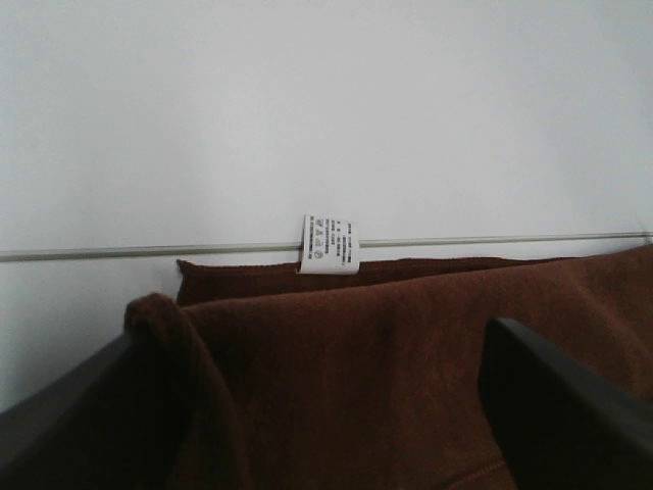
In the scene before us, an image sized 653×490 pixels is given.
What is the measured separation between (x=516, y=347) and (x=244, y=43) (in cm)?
22.0

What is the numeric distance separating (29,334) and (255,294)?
0.08m

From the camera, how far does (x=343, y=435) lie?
7.52 inches

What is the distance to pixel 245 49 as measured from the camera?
0.874ft

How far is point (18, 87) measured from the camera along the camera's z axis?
0.21 meters

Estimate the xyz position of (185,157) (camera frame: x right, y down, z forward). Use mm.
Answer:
(-62, -29, 225)

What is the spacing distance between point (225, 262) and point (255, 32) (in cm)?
13.6

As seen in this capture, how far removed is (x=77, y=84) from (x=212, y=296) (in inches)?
4.39

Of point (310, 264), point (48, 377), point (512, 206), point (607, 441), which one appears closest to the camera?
point (607, 441)

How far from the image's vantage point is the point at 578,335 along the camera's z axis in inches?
9.90

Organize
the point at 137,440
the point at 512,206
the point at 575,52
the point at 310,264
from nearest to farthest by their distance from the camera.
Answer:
the point at 137,440, the point at 310,264, the point at 512,206, the point at 575,52

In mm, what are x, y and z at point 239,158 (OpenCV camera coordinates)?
(-40, -30, 236)

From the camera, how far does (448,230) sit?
10.47 inches

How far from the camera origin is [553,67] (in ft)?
1.24

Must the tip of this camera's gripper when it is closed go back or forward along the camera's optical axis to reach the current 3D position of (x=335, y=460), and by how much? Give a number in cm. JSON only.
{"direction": "forward", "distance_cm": 6.7}

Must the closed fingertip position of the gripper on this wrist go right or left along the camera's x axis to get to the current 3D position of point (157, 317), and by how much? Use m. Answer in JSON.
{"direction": "left", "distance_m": 0.038}

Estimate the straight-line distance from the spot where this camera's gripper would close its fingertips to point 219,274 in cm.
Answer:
9.6

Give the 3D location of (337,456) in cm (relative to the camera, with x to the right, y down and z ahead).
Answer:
(0.5, 8.7, 18.8)

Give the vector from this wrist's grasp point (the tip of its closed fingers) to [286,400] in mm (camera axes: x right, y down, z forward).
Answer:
(-14, 33, 64)

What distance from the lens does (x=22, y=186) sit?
0.635 feet

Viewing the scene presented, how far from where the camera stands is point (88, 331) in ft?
0.59

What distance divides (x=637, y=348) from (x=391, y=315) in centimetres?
14.5

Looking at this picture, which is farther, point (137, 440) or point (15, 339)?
point (15, 339)

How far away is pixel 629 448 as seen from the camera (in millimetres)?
69

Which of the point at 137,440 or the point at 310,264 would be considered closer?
the point at 137,440

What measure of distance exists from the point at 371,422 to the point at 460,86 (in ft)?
0.72

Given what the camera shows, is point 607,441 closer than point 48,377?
Yes
